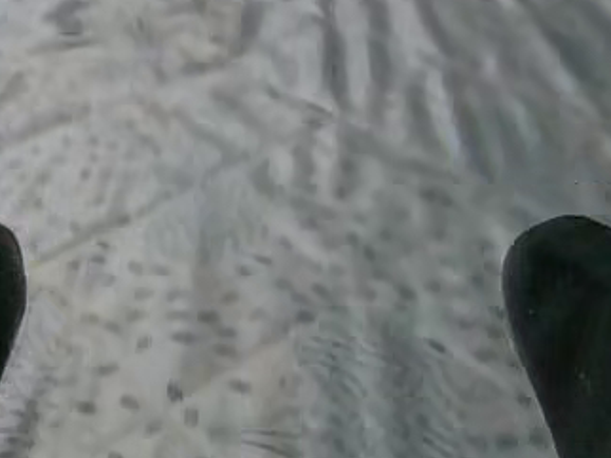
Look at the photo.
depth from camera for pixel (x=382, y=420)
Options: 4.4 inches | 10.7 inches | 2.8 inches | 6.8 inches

10.7 inches

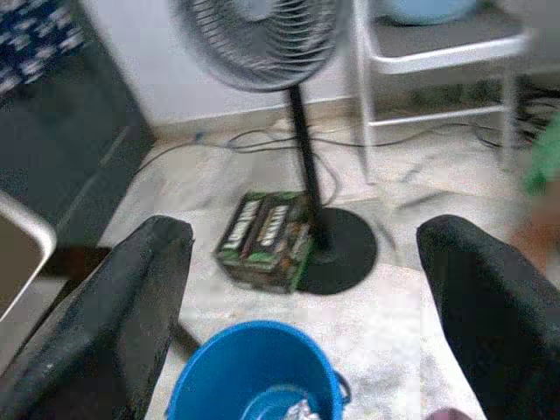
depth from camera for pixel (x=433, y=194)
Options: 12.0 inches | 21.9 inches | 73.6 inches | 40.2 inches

40.2 inches

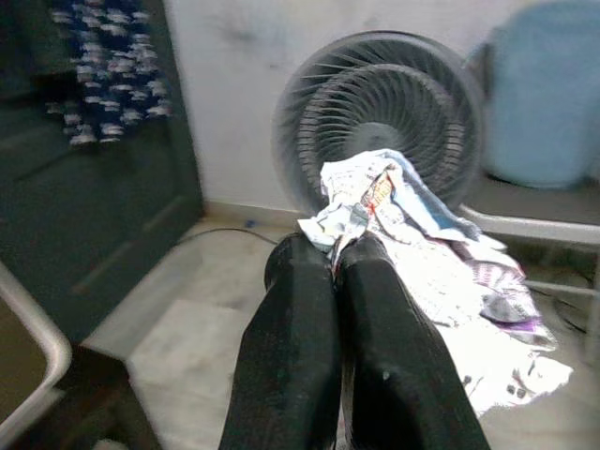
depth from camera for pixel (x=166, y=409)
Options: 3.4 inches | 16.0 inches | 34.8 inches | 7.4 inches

34.8 inches

